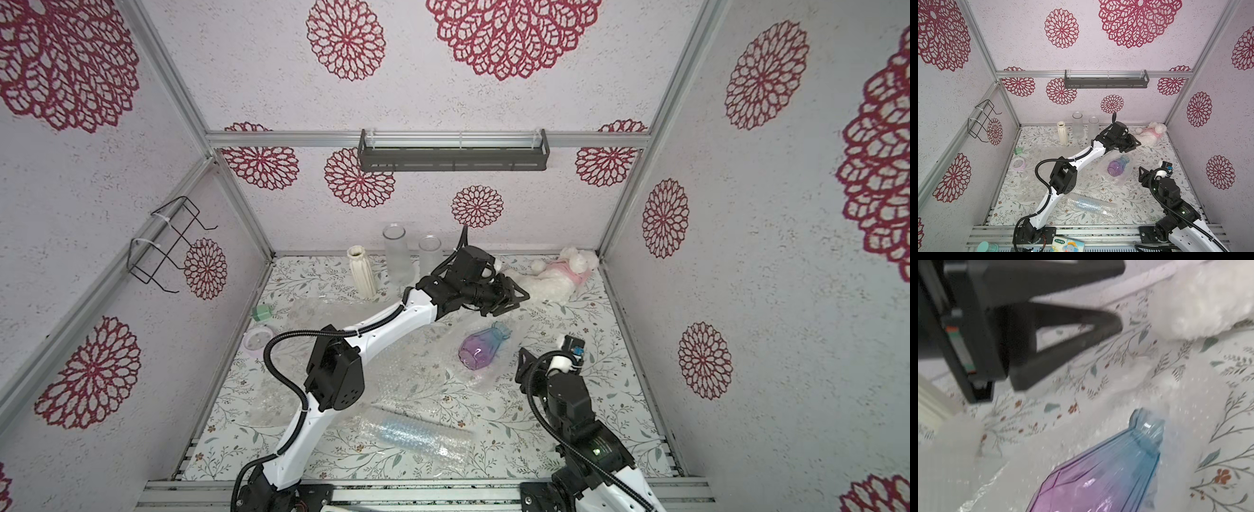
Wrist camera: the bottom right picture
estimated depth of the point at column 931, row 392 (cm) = 57.2
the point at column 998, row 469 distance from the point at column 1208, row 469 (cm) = 30.1
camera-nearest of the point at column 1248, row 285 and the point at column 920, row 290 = point at column 920, row 290
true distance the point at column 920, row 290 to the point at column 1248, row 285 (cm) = 26.7
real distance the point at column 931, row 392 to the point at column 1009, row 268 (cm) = 48.4
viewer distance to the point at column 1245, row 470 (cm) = 26.9
